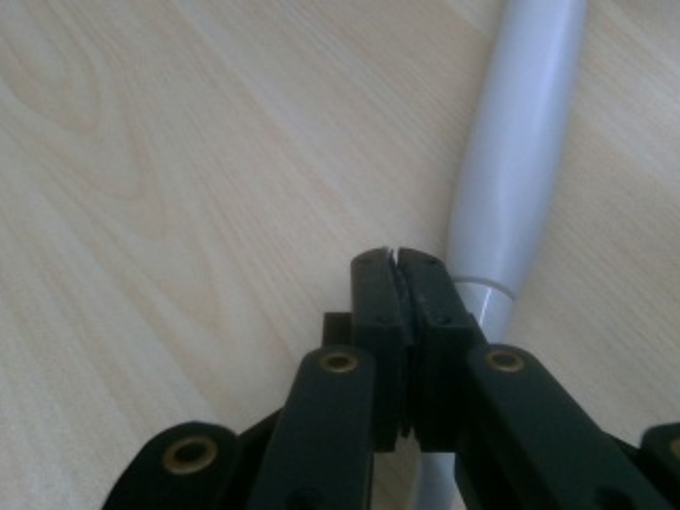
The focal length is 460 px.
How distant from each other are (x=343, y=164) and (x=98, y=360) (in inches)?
3.39

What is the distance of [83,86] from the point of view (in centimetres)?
15.2

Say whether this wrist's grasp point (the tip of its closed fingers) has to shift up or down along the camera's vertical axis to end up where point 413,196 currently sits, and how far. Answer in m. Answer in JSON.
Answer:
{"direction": "up", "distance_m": 0.026}

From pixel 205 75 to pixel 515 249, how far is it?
11.5 centimetres

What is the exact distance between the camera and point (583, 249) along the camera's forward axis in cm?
13.1

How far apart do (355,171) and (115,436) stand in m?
0.095

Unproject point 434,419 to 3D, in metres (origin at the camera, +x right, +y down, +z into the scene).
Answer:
(0.016, 0.027, 0.076)

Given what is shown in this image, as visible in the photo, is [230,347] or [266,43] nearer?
[230,347]

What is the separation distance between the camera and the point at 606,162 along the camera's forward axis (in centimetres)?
14.3

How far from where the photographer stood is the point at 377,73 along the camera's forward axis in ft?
0.511

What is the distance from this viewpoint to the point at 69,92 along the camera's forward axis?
151 millimetres

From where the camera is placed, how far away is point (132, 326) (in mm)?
121

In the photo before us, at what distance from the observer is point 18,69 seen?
0.507 feet

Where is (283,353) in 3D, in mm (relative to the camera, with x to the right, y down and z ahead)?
(-14, 25, 119)

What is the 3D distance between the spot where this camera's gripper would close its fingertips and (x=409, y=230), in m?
0.027

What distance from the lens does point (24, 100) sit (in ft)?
0.490

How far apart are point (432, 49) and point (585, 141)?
0.197ft

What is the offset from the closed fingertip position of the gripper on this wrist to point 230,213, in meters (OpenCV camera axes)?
(-0.043, -0.021, 0.022)

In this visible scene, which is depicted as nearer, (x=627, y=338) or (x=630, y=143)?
(x=627, y=338)

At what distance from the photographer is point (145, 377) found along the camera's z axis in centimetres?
11.6

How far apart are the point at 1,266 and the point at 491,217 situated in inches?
5.21

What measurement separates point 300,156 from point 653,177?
11.0cm

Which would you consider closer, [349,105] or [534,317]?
[534,317]

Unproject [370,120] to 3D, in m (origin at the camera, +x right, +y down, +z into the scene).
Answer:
(0.010, -0.043, 0.148)

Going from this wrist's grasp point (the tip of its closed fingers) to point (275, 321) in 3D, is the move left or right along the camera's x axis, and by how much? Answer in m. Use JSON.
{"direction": "left", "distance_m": 0.028}
